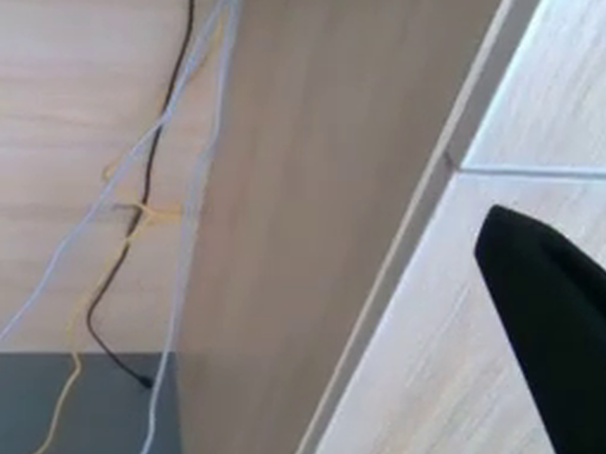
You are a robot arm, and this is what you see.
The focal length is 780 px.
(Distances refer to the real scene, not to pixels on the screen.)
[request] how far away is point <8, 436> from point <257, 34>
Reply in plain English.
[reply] The straight-line distance between point <257, 34> and point <8, 436> is 741mm.
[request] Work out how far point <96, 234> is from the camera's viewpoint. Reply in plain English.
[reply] The estimated depth of point <96, 234> from the camera is 1143mm.
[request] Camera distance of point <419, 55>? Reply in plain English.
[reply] The z-distance from the camera to point <419, 55> is 480mm.
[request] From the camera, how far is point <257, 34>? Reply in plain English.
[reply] Point <257, 34> has a depth from the camera of 843mm.
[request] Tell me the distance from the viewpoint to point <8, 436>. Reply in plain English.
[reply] As far as I can tell, point <8, 436> is 1182mm from the camera.
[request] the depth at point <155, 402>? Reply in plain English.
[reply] Seen from the camera, point <155, 402> lies at a depth of 1273mm.
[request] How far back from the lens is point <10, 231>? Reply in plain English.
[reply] Along the camera's viewing axis, point <10, 231> is 1111mm out.
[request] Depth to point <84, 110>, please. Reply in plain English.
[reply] In this image, the depth of point <84, 110> is roughly 996mm.
